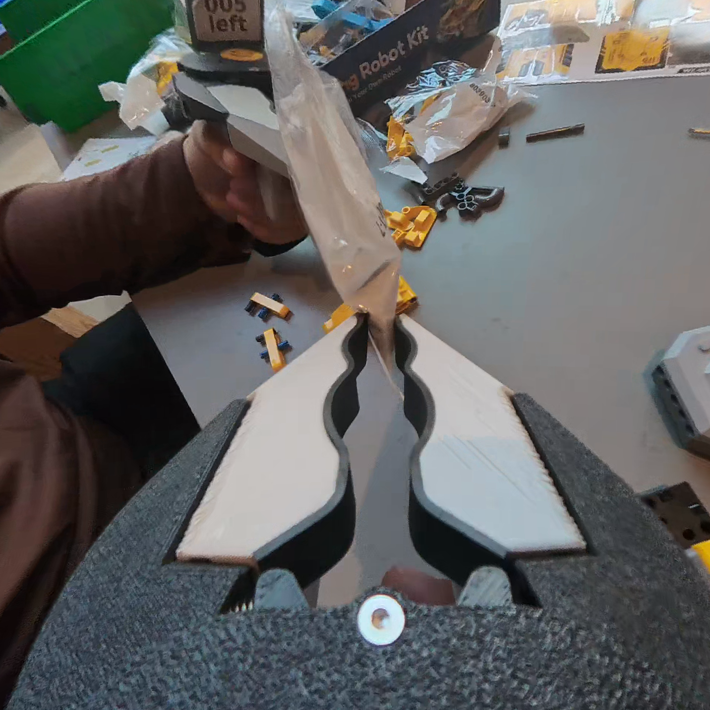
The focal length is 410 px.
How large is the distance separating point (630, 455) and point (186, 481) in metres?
0.225

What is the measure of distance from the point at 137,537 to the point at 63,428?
0.380 m

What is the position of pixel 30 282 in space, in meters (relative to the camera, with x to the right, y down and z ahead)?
(-0.280, -0.062, 0.379)

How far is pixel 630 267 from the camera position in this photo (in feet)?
0.827

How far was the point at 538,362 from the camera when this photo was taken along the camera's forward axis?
247 mm

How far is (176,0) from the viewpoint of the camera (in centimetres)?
49.3

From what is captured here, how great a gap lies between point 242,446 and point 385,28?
419mm

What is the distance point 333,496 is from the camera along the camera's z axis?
0.236 ft

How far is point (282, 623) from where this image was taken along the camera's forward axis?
5.1 cm

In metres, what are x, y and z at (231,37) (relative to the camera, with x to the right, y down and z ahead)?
(-0.076, -0.202, 0.269)

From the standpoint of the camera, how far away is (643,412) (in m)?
0.214

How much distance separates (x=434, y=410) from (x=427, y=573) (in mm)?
169

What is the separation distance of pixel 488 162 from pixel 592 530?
338 millimetres

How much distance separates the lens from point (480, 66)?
38.9 cm

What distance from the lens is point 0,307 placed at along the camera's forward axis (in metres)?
0.389

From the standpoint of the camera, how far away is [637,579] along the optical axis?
57 millimetres

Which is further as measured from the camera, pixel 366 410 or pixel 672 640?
pixel 366 410

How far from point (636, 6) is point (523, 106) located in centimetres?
14.4

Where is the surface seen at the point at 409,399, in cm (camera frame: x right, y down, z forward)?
(1.6, 1.2, 10.9)
